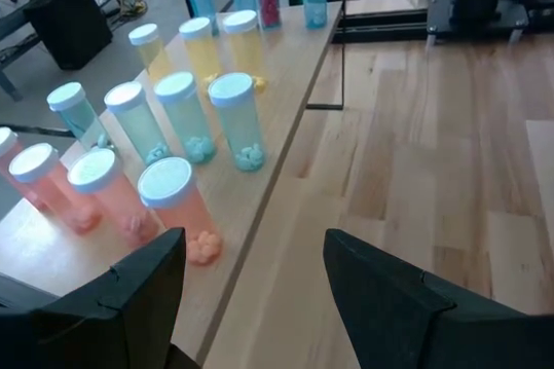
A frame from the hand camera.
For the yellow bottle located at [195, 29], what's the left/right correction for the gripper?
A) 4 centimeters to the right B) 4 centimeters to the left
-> B
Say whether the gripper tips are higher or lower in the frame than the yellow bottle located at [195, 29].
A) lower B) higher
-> A
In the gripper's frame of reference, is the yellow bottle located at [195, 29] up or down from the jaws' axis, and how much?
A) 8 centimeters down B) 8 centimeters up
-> B
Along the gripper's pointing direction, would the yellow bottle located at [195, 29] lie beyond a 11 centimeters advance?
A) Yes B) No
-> A
